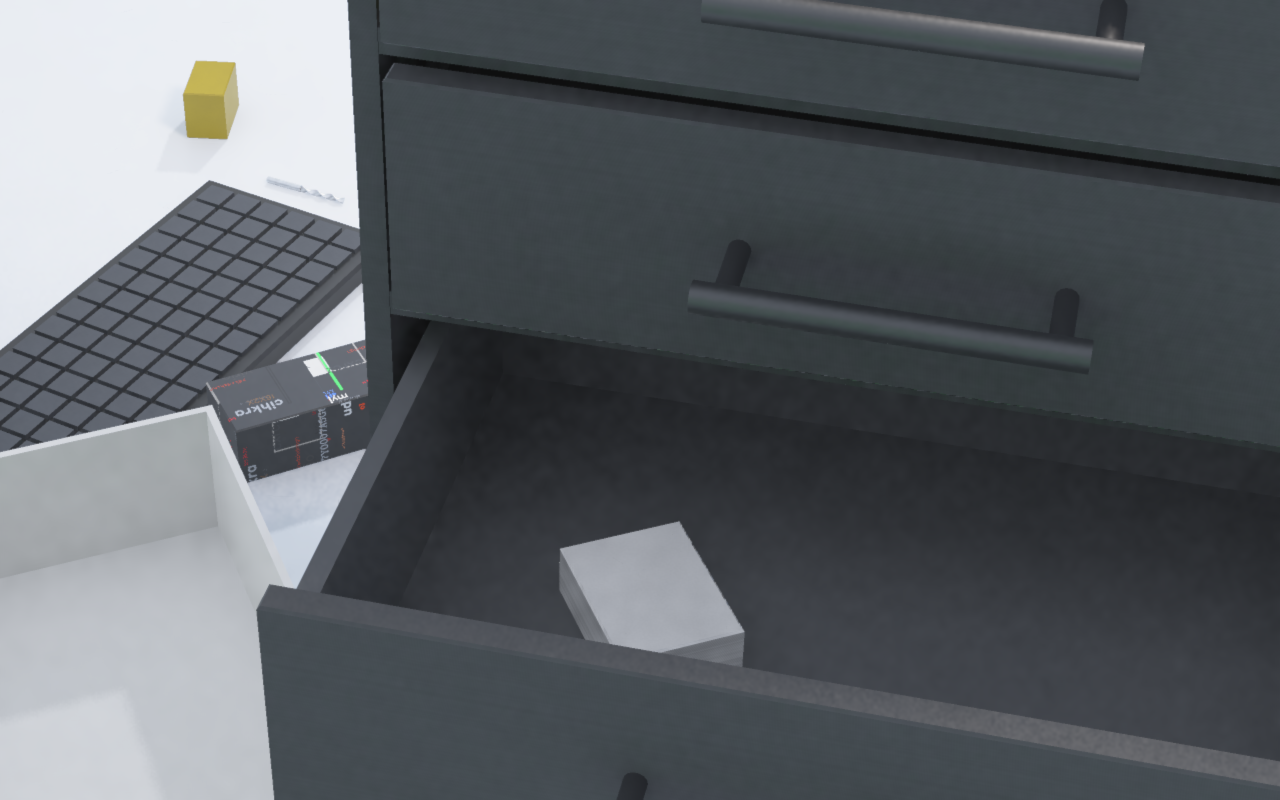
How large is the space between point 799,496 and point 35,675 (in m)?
0.424

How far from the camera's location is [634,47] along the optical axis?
777 millimetres

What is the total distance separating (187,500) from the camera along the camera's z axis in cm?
124.4

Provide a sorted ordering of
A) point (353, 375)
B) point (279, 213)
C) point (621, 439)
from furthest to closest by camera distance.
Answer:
point (279, 213) > point (353, 375) > point (621, 439)

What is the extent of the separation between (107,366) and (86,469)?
146mm

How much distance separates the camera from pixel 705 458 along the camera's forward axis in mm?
966

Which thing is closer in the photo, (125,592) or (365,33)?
(365,33)

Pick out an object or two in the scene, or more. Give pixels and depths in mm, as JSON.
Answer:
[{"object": "keyboard", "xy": [176, 315], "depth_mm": 1380}, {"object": "block", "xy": [211, 99], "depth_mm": 1538}]

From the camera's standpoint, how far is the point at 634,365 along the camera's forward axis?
988mm

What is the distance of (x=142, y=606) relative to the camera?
1.213 metres

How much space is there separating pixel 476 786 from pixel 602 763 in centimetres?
4.6

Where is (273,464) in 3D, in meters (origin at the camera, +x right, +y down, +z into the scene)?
(-0.191, 0.034, 1.294)

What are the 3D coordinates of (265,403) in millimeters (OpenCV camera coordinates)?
(-195, 2, 1288)

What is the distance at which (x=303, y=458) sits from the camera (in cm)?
130.1

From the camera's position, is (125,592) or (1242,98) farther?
(125,592)

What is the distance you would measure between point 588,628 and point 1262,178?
0.310 meters

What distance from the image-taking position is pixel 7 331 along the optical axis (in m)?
1.392

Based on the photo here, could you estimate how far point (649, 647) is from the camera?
0.850 meters
